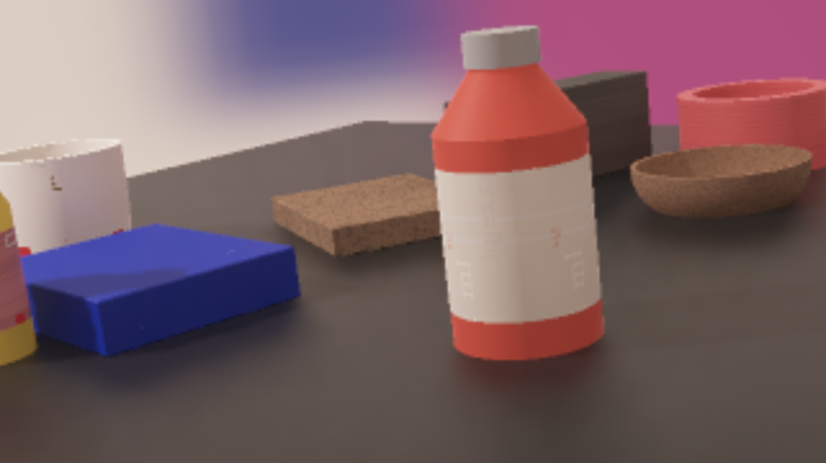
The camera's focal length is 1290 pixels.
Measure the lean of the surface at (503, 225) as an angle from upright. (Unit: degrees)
0

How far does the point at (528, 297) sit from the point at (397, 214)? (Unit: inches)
9.2

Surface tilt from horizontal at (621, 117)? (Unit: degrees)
90

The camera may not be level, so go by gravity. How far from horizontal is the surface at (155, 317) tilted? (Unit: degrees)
90

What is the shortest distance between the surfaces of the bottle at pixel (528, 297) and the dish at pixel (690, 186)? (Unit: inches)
6.7

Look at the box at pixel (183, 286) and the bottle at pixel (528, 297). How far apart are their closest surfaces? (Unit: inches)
4.5

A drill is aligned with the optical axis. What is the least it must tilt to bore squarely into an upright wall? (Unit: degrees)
12

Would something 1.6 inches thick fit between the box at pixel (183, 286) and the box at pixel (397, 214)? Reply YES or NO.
YES

